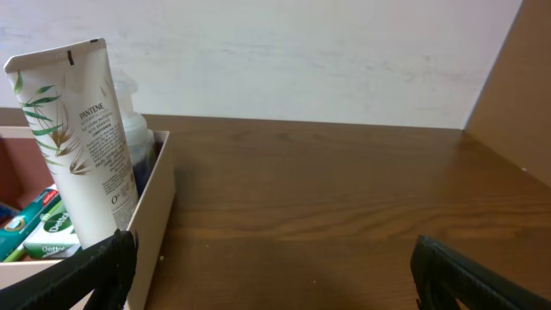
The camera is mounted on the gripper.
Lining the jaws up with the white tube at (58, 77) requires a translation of 12 cm left and 5 cm up.
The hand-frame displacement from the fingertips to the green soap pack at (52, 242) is 21 cm left, 11 cm down and 13 cm forward.
